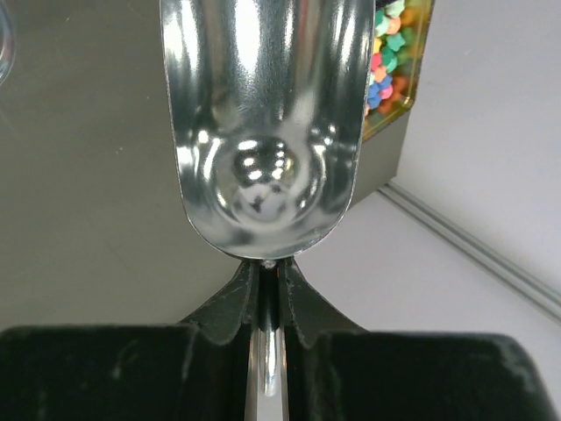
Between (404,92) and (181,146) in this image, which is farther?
(404,92)

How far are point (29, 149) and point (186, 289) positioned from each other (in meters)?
0.29

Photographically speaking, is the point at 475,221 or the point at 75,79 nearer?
the point at 75,79

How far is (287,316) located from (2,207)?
1.001ft

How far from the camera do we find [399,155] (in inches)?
26.98

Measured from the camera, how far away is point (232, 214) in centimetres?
11.8

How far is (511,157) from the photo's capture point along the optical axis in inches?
20.02

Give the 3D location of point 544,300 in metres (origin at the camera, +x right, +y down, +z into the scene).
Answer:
(0.438, 0.144, 0.563)

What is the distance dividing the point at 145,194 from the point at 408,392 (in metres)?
0.37

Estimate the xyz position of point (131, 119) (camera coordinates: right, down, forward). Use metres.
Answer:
(-0.133, -0.084, 0.306)

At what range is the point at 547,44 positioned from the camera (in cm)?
40.2

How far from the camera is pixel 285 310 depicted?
0.09 meters

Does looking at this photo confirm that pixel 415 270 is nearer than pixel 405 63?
No

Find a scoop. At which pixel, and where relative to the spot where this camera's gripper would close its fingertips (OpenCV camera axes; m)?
(263, 123), offset (-0.002, -0.049, -0.038)

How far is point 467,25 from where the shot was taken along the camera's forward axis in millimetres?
460

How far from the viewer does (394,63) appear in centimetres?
47.0

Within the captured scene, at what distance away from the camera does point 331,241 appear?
688mm

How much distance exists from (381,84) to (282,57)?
42.0 centimetres
